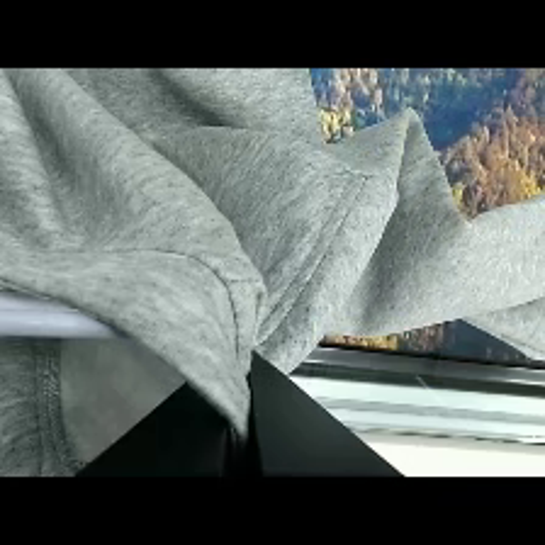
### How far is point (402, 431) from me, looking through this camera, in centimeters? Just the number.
40.9

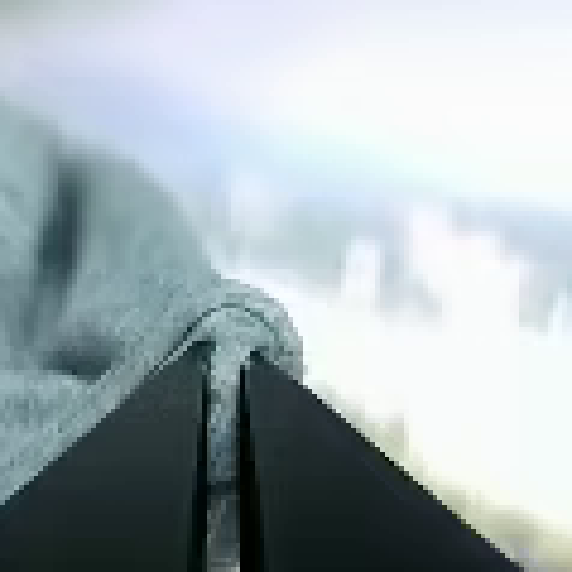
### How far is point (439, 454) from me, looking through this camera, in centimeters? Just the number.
51.6

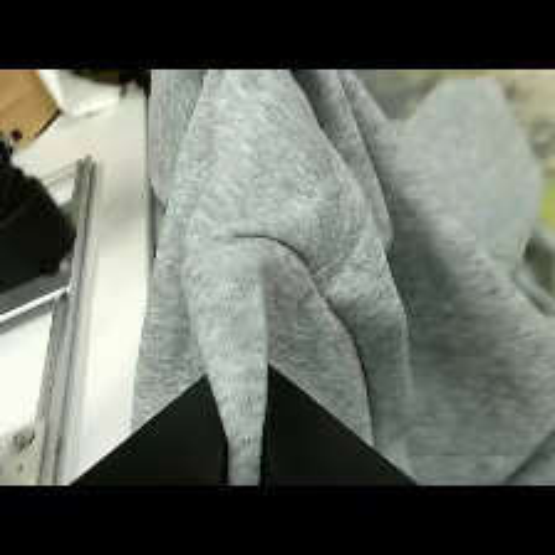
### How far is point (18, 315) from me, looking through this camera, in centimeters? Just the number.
62.5

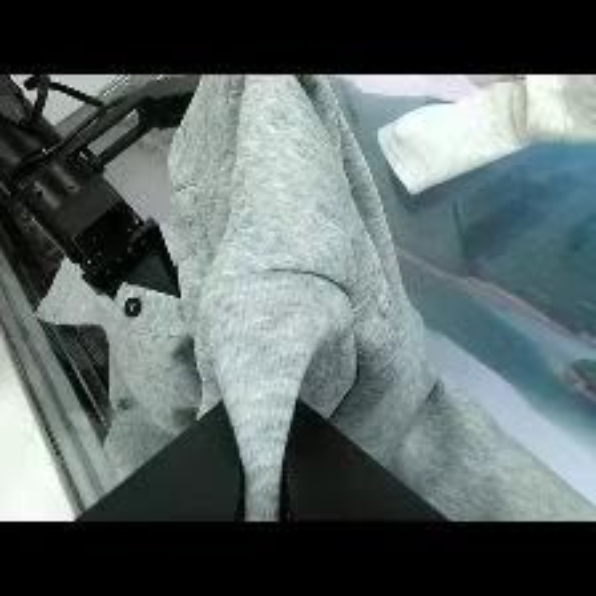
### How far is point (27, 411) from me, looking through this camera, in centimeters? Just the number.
61.5

